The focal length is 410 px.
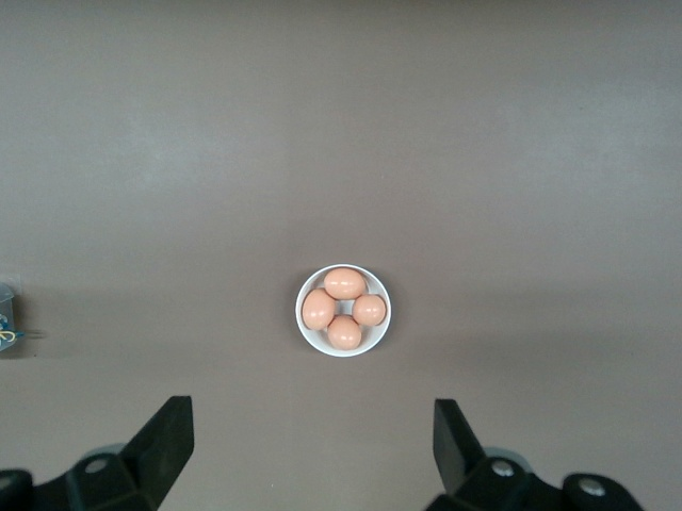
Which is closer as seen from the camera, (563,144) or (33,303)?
(563,144)

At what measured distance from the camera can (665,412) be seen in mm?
579

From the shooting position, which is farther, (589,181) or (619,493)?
(589,181)

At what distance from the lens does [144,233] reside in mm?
562

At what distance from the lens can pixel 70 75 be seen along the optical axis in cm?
53.9

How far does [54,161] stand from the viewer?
0.552 metres

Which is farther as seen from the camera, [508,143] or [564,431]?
[564,431]

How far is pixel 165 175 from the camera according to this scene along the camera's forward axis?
1.812 ft

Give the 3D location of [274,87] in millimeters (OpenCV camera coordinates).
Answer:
(-90, -221, 537)

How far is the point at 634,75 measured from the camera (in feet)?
1.730

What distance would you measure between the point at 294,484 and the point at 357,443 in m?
0.114

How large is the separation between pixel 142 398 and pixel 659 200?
76.6 centimetres

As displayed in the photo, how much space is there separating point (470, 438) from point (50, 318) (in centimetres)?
64.6

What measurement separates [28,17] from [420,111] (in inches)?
20.56

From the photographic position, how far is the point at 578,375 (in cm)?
57.5

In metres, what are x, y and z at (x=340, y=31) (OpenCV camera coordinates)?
(-0.004, -0.291, 0.527)

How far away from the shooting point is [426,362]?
577 mm

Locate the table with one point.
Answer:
[311, 427]
